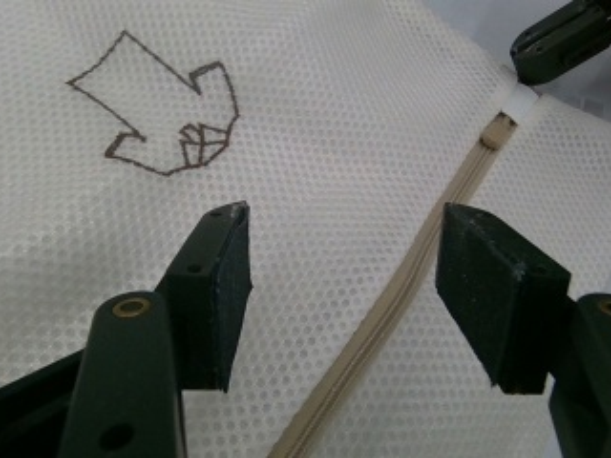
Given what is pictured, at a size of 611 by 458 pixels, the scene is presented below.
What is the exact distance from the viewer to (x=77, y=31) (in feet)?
0.58

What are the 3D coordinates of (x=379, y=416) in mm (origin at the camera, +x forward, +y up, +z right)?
(149, -68, 27)

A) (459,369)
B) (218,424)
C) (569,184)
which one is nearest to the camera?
(218,424)

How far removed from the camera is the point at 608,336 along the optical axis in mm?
64

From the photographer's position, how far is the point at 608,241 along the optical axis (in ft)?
0.65

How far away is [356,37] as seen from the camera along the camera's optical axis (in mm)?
211

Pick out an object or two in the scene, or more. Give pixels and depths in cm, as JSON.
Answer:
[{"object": "zip", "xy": [415, 262], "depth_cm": 17.5}]

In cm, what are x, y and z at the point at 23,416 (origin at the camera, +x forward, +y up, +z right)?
(6.4, -2.9, -4.4)

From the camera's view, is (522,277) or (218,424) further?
(218,424)

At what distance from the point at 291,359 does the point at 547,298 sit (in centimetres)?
9.7

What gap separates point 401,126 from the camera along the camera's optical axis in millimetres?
200

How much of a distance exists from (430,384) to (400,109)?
12.6 cm

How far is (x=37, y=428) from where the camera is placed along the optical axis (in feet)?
0.21

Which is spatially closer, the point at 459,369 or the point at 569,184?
the point at 459,369

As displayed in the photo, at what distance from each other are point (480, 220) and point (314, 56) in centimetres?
13.8

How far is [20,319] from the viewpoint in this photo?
0.14 meters

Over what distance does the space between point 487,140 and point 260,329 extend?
14.4cm

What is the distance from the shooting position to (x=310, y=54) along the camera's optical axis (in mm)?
199
